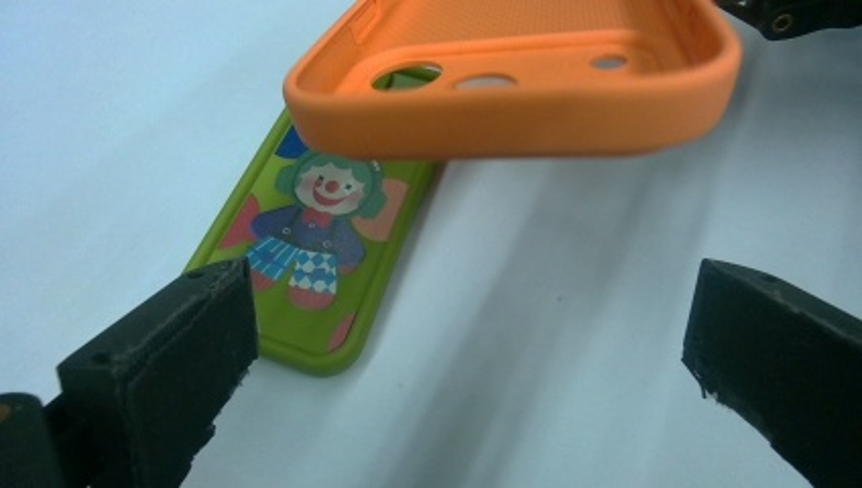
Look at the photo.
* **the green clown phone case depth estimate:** 18.0 cm.
